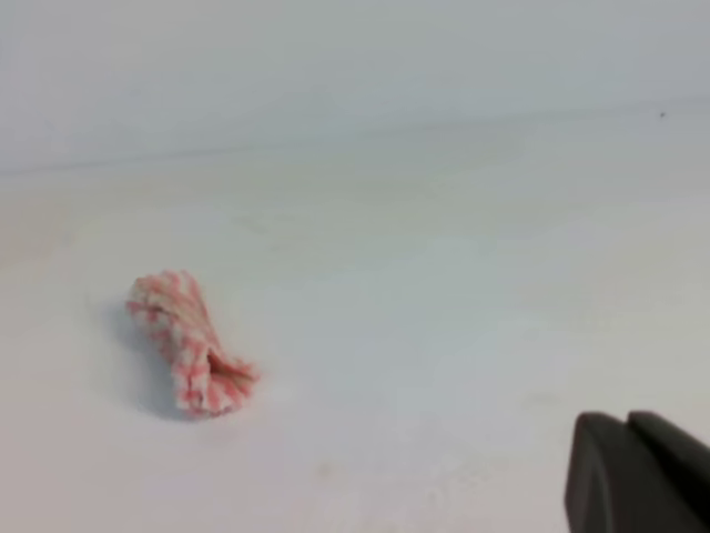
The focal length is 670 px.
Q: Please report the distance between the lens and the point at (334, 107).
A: 16.4 inches
